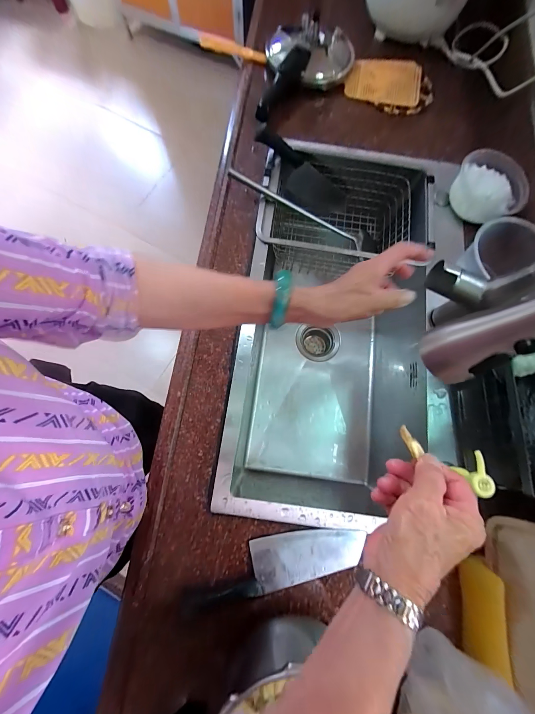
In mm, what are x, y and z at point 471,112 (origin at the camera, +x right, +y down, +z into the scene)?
(445, -533, 600)

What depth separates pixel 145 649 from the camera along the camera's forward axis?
363mm

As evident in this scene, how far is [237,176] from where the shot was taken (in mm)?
502

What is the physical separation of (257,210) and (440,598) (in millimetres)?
697

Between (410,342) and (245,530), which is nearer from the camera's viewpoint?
(245,530)

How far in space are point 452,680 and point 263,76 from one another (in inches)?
43.16

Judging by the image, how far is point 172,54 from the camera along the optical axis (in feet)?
5.28

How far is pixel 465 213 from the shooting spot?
0.52 m

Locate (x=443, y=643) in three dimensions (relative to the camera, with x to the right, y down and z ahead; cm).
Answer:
(22.5, 36.8, 35.2)

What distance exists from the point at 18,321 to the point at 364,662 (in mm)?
323

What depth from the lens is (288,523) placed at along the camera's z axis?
0.41 m

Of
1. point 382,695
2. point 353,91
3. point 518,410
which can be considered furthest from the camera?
point 353,91

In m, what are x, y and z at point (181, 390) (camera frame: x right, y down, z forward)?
(-0.140, 0.054, 0.446)

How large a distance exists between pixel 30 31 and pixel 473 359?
108.37 inches

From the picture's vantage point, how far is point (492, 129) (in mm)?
588

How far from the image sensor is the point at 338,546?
39.7 cm

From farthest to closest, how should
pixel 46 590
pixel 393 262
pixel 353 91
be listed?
pixel 353 91
pixel 393 262
pixel 46 590

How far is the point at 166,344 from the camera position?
116.2 centimetres

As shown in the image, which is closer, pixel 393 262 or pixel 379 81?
pixel 393 262

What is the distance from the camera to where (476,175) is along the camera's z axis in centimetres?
51.0

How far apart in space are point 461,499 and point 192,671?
0.41m

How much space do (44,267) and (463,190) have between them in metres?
0.67

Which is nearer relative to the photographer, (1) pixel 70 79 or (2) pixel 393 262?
(2) pixel 393 262
